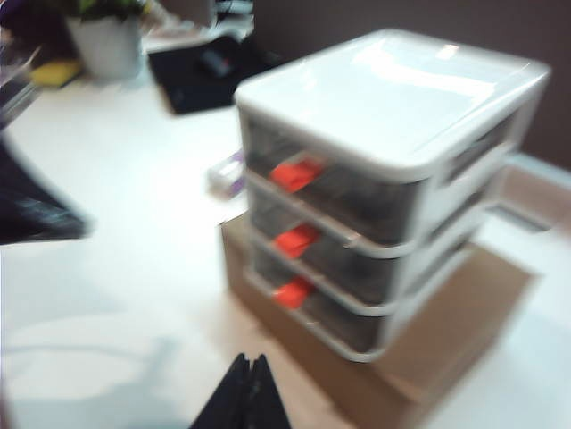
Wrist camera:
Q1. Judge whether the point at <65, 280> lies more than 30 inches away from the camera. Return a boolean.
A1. False

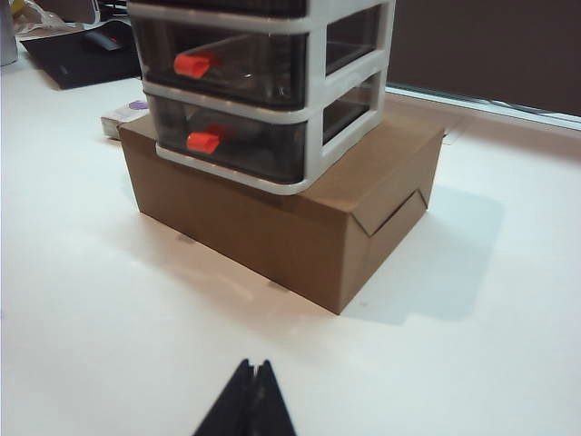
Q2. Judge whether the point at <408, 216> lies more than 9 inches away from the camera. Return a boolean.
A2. True

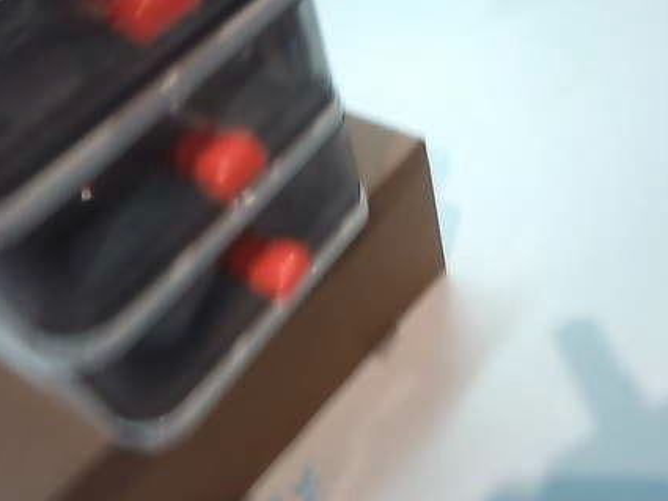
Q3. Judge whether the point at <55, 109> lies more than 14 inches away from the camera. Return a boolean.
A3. False

